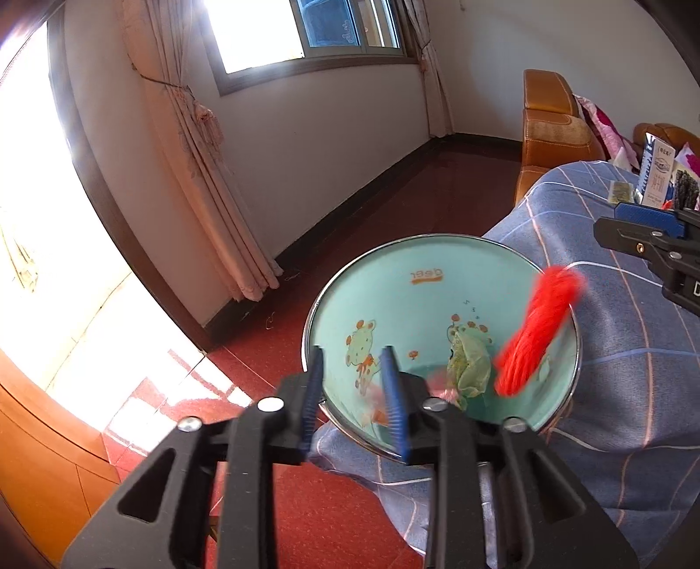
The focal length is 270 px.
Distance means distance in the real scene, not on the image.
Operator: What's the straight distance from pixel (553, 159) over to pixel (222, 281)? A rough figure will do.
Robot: Straight line: 146 centimeters.
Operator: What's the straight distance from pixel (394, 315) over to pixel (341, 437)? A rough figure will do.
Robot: Straight line: 19 centimeters.
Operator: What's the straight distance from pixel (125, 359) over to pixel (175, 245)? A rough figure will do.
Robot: Straight line: 97 centimeters.
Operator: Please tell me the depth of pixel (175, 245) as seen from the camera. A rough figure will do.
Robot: Depth: 77 centimeters.
